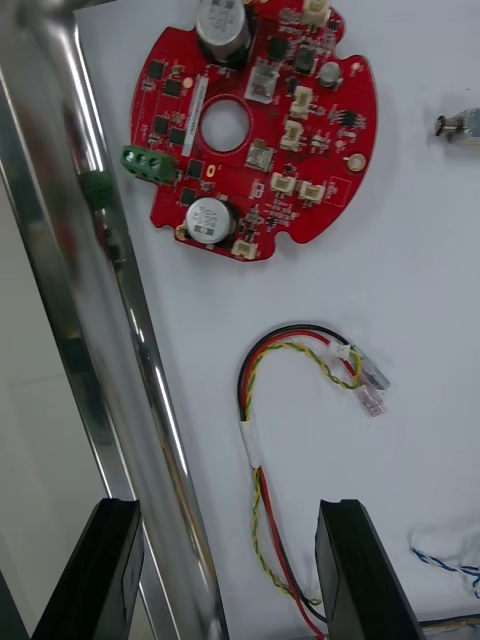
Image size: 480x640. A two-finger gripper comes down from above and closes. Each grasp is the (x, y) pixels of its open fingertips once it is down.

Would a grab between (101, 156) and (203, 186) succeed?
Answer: No

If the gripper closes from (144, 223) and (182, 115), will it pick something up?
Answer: Yes

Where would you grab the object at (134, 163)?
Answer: [[144, 210], [161, 122]]

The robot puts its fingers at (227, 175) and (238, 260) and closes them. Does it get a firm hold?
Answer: Yes

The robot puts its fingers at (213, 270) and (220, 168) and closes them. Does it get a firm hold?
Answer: Yes

